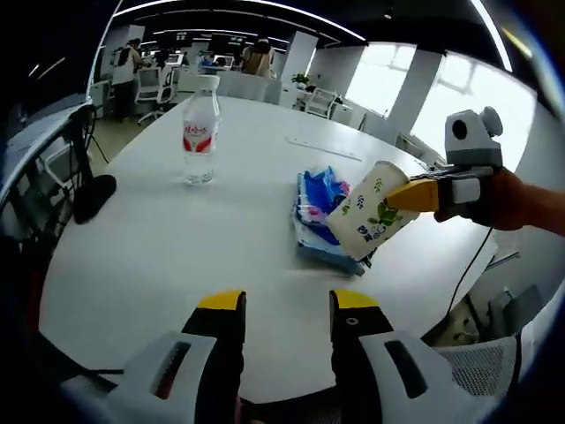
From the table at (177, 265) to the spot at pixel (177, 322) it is 7 centimetres.
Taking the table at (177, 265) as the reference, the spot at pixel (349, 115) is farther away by 294 centimetres.
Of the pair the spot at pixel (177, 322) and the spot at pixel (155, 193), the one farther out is the spot at pixel (155, 193).
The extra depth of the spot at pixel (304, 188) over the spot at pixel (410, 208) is 20 centimetres.
